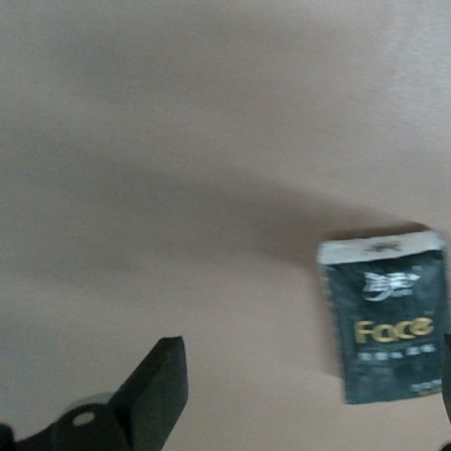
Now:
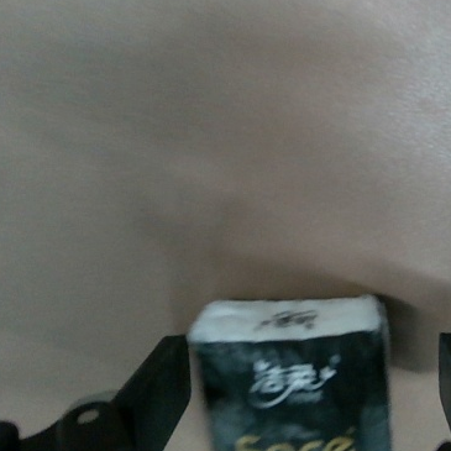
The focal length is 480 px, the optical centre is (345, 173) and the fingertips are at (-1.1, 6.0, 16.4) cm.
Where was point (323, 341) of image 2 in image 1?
[408, 257]
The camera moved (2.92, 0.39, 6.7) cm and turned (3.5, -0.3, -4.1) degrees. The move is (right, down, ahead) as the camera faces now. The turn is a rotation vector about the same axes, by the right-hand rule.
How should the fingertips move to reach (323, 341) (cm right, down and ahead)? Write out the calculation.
In image 1: (408, 257)
Lens distortion: small
Corrected for the turn = (408, 257) rotated by (-3.5, 0.3, 4.1) degrees = (404, 292)
Parallax in x = 404 - 323 = 81 px
Pixels from centre = 404 - 345 = 59 px
Depth = (focal length × move right - pixels from centre × move ahead) / parallax = (480 × 2.92 - 59 × 6.7) / 81 = (1401.6 - 395.3) / 81 = 1006.3 / 81 = 12.4 cm
Right of the camera = (x - centre x) × depth / focal length = (323 - 345) × 12.4 / 480 = -0.6 cm
Down from the camera = (y - centre y) × depth / focal length = (341 - 173) × 12.4 / 480 = 4.3 cm
From the fingertips = (right, down, depth) - fingertips = (-0.6, 4.3, 12.4) - (-1.1, 6.0, 16.4) = (0.5, -1.7, -4.0) cm
Between the fingers? no
